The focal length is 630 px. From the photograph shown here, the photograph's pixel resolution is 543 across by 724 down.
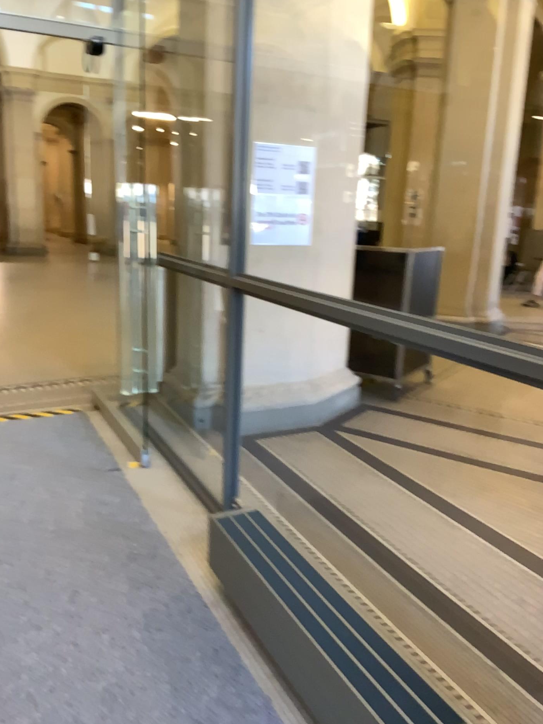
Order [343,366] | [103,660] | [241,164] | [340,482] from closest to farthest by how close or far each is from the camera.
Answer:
[103,660] < [241,164] < [340,482] < [343,366]

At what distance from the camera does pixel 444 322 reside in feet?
5.12

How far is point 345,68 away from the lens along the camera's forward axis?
4012mm

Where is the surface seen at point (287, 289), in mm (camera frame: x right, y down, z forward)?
(55, -245, 2137)

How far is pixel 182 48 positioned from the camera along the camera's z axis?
388 centimetres

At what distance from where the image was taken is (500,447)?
408cm

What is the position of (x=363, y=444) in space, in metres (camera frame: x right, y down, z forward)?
(0.59, 0.53, 4.04)

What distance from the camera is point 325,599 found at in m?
1.86

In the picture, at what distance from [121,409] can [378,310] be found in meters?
3.08

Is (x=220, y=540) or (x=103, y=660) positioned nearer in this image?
(x=103, y=660)

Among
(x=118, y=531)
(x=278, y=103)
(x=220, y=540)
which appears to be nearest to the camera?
(x=220, y=540)

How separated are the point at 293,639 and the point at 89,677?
665mm

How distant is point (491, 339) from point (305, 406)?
296 cm

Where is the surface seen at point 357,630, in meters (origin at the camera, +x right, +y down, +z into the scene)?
(0.24, 0.74, 1.72)

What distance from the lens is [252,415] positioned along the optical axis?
4126 mm

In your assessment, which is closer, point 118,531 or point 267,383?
point 118,531

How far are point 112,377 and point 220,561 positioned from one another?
2.98 metres

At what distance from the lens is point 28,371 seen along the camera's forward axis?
4.96 m

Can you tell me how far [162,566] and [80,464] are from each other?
1168 mm

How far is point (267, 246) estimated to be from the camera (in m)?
3.98

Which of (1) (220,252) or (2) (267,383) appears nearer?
(1) (220,252)

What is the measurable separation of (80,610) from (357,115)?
11.1 ft

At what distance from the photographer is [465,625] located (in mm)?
2275
